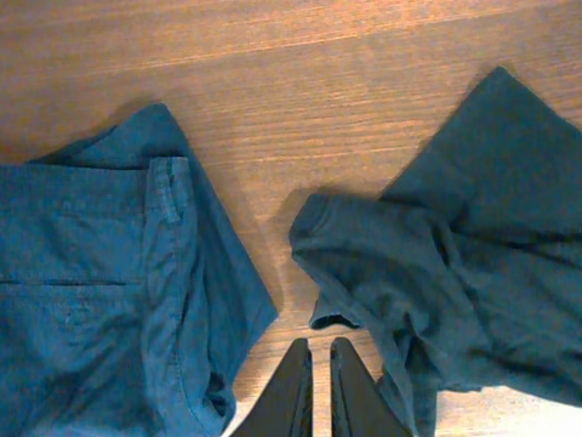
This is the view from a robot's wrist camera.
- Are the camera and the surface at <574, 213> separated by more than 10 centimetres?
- yes
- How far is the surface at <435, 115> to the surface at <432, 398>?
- roughly 22.6 centimetres
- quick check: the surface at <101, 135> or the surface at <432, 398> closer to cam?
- the surface at <432, 398>
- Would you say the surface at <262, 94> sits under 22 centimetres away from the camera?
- no
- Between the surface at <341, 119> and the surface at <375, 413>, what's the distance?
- roughly 29.9 centimetres
